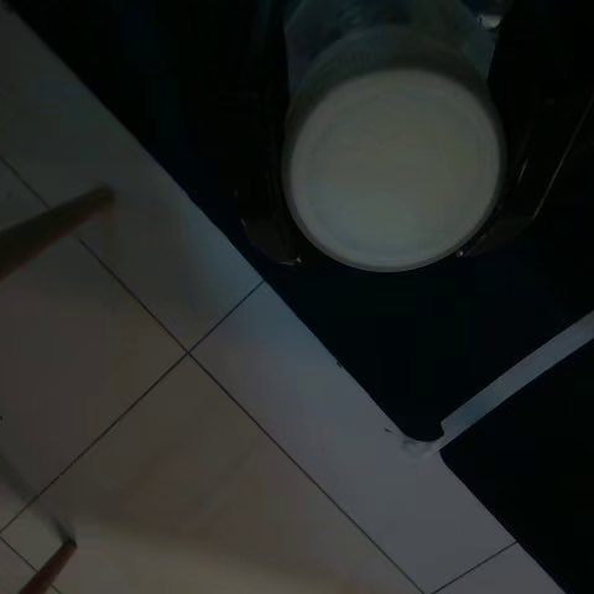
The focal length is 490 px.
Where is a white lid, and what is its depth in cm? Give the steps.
Pixel: (395, 163)
Edges: (290, 170), (499, 170)
Span in pixels = 499 - 290 = 209 px
Physical span ~ 3.1 cm
Depth = focal length * physical span / span in pixels = 490 * 3.1 / 209 = 7.3 cm
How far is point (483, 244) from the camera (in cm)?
8.8
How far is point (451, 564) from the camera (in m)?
0.869
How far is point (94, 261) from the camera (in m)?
0.834
